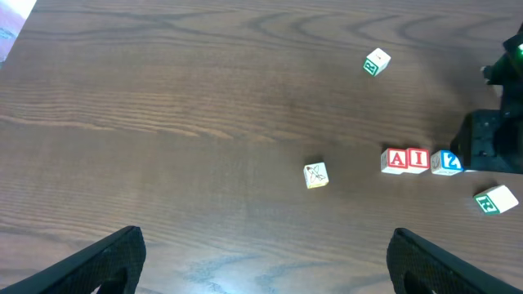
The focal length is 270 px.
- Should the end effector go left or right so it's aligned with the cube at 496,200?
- I'd say right.
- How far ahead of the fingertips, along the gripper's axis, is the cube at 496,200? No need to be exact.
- Looks like 22 cm.
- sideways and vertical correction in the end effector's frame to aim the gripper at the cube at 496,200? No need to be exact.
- Move 32 cm to the right and 15 cm down.
